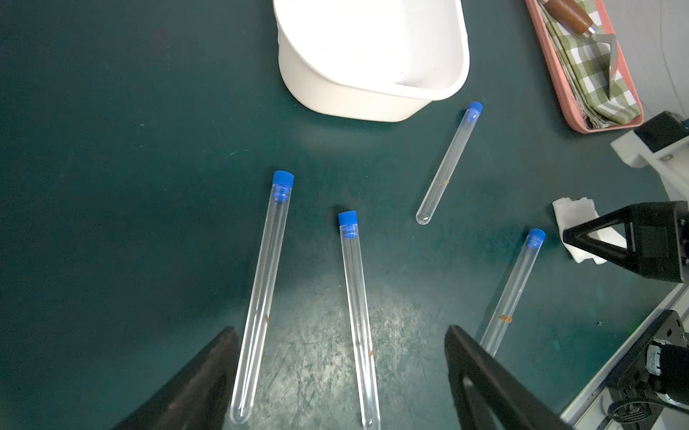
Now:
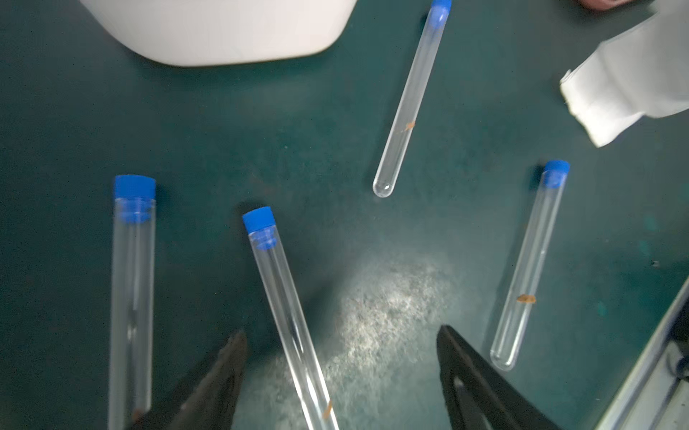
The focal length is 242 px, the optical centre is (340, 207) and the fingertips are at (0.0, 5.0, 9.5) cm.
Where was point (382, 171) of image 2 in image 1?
[424, 207]
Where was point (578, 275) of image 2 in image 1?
[543, 316]
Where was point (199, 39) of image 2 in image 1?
[331, 101]
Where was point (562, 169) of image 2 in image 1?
[540, 236]
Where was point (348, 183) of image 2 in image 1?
[400, 209]
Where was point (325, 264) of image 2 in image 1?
[379, 258]
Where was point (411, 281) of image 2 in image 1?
[430, 286]
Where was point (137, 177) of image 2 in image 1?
[287, 173]
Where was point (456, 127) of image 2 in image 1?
[473, 190]
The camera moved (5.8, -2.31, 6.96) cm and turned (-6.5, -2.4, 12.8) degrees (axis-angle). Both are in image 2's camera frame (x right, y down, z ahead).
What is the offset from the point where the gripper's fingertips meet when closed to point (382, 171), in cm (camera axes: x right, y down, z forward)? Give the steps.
Same point in image 1: (424, 207)
Lens distortion: small
With the camera's turn undone = (424, 207) rotated by (6.5, 2.4, -12.8) degrees = (431, 159)
Parallax in x = 431 - 382 = 49 px
Pixels from centre = 431 - 340 = 91 px
Depth = (focal length · move right - pixels from centre · move ahead) / parallax = (242 · 5.8 - 91 · 6.96) / 49 = (1403.6 - 633.36) / 49 = 770.24 / 49 = 15.7 cm
Right of the camera = (x - centre x) · depth / focal length = (382 - 340) · 15.7 / 242 = 2.7 cm
Down from the camera = (y - centre y) · depth / focal length = (171 - 207) · 15.7 / 242 = -2.3 cm
Offset = (right, down, depth) - fingertips = (2.7, -2.3, 15.7) - (0.0, 5.0, 9.5) = (2.7, -7.3, 6.2) cm
Between the fingers? no
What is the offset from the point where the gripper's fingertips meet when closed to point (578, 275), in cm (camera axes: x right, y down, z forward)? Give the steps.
Same point in image 1: (543, 316)
Lens distortion: small, but non-square pixels can throw off triangulation
Estimated depth ≈ 20.1 cm
Right of the camera ≈ 19.8 cm
Down from the camera ≈ 5.3 cm
Offset = (right, down, depth) - fingertips = (19.8, 5.3, 20.1) - (0.0, 5.0, 9.5) = (19.8, 0.3, 10.6) cm
Between the fingers? no
